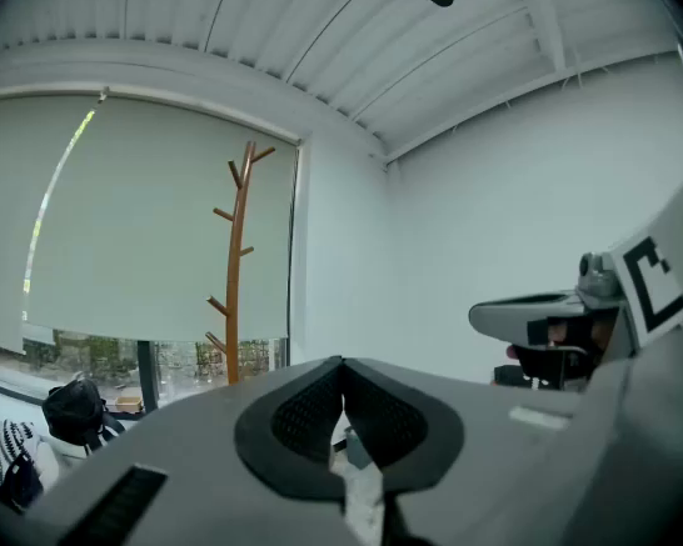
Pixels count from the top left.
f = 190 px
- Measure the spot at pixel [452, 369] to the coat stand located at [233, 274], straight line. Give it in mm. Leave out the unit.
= 1720
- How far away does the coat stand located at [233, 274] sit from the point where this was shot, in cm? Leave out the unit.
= 48.7
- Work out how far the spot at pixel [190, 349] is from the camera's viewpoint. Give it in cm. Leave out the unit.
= 107.9
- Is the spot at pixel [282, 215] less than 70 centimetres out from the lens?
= no
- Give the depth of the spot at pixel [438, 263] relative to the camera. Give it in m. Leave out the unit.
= 1.577
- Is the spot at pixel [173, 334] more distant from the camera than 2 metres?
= no
